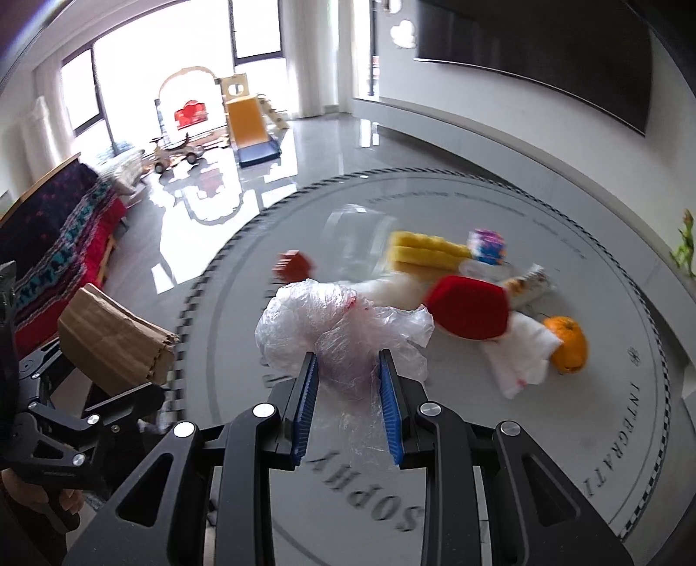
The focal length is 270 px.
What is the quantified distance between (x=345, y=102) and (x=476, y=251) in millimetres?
3594

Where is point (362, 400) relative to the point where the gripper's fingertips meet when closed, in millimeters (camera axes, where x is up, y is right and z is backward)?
(-13, 5, 13)

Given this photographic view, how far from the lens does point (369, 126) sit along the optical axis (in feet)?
8.130

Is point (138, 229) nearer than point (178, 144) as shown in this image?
Yes

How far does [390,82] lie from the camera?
1.824m

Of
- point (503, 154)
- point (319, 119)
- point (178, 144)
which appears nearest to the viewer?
point (503, 154)

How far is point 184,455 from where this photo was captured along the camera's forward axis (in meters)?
0.051

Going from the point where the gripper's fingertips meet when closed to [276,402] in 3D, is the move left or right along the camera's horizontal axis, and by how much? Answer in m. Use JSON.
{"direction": "left", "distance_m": 0.027}

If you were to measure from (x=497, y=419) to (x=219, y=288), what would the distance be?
35.5 centimetres

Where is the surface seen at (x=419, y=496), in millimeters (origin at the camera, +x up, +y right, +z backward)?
(-164, 56, -164)

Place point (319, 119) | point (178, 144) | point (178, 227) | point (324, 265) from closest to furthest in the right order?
point (324, 265) < point (178, 227) < point (178, 144) < point (319, 119)

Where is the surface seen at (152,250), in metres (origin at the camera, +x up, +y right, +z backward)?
(0.222, -1.026, -1.101)

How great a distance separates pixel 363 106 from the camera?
6.391 ft

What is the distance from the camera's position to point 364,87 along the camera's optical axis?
2879mm

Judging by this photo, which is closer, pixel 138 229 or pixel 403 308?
pixel 403 308

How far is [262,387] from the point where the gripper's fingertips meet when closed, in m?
0.144

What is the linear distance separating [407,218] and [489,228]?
0.144 m

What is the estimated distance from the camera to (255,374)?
243 mm

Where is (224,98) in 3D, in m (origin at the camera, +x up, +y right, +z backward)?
(1.974, -1.266, -1.938)

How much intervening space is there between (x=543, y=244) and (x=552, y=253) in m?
0.023

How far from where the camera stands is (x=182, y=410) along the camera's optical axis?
0.210 meters

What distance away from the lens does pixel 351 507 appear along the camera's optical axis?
0.161 meters

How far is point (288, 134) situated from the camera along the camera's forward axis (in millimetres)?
2343

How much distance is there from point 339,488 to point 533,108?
5.763 feet

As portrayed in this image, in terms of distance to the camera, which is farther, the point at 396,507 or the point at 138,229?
the point at 138,229

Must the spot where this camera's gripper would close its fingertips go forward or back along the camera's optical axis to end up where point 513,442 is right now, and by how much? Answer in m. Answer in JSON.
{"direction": "back", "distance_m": 0.074}

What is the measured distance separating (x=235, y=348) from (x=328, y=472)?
0.158 meters
